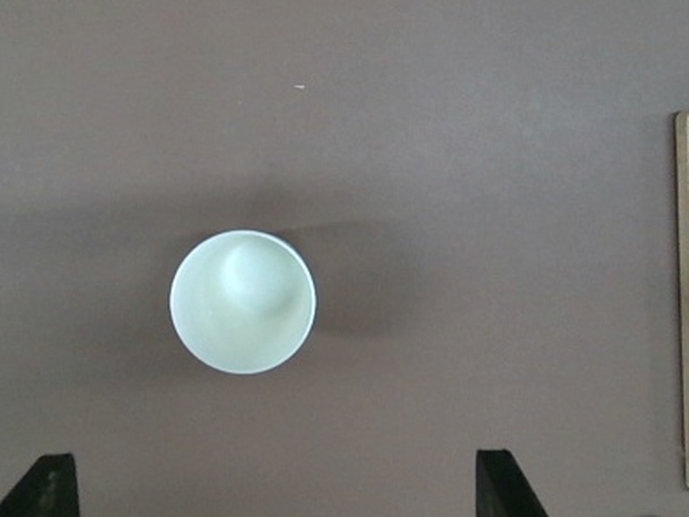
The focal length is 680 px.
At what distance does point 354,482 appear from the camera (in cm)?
45.0

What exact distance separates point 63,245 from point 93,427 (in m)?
0.123

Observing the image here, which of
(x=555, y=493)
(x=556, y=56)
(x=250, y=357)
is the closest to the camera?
(x=250, y=357)

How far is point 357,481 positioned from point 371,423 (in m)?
0.040

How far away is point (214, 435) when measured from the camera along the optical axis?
449 millimetres

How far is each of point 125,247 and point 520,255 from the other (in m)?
0.252

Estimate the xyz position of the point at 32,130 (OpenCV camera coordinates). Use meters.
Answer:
(-0.203, -0.084, 0.427)

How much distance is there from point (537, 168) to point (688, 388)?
163 millimetres

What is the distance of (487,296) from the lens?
431 mm

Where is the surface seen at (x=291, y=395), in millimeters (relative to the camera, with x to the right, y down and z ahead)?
(-35, 88, 444)

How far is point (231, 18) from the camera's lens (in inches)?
16.28

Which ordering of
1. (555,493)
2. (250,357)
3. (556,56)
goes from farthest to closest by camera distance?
(555,493) > (556,56) > (250,357)

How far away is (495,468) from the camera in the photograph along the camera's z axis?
0.141m

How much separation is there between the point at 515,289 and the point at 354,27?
0.192 meters

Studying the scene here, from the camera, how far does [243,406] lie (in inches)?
17.56

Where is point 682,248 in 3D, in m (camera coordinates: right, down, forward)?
(0.205, -0.006, 0.416)

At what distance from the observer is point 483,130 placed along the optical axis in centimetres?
41.7

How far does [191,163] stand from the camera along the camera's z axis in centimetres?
42.7

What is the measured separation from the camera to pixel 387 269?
1.414 ft

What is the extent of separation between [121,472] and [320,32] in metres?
0.317

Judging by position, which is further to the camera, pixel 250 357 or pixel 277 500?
pixel 277 500

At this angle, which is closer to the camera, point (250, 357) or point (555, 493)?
point (250, 357)
